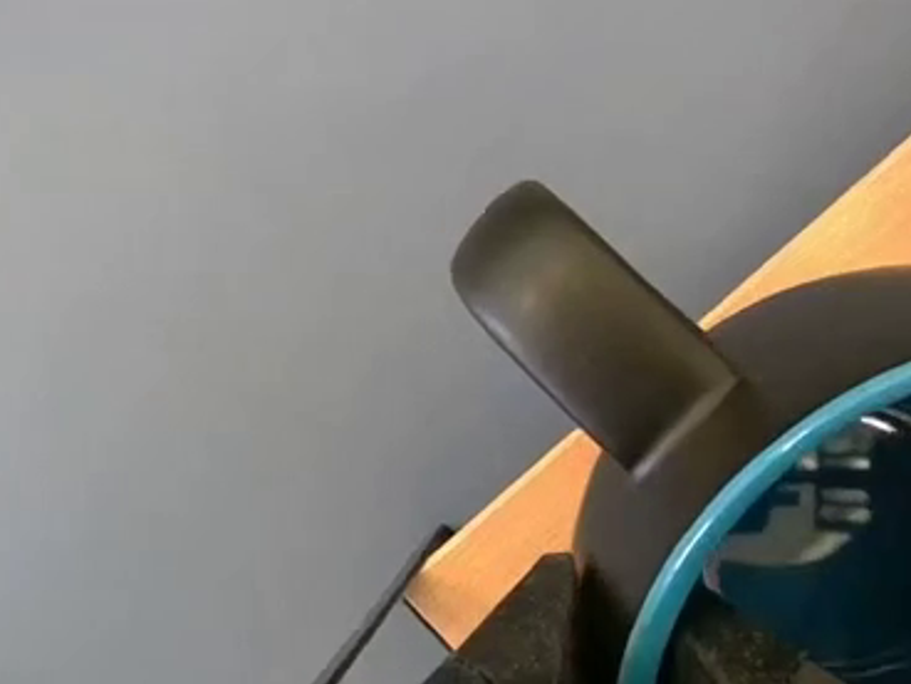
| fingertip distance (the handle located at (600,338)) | 3.7 centimeters |
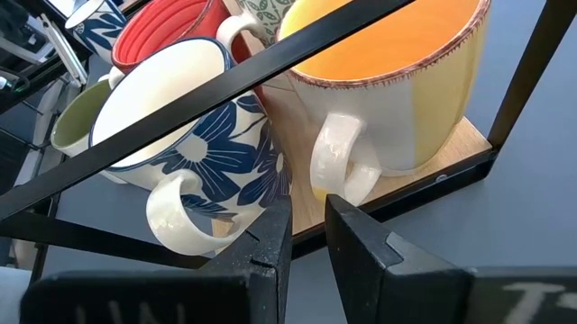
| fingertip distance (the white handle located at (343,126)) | 5.6 centimeters |
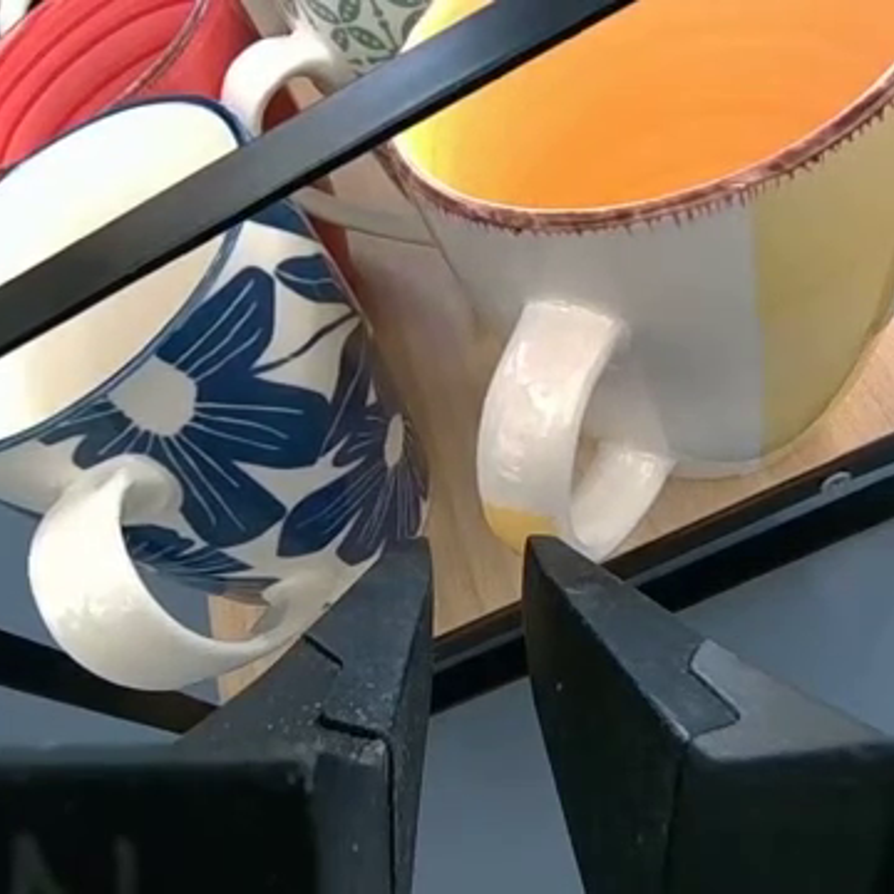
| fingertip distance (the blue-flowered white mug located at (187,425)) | 6.6 centimeters |
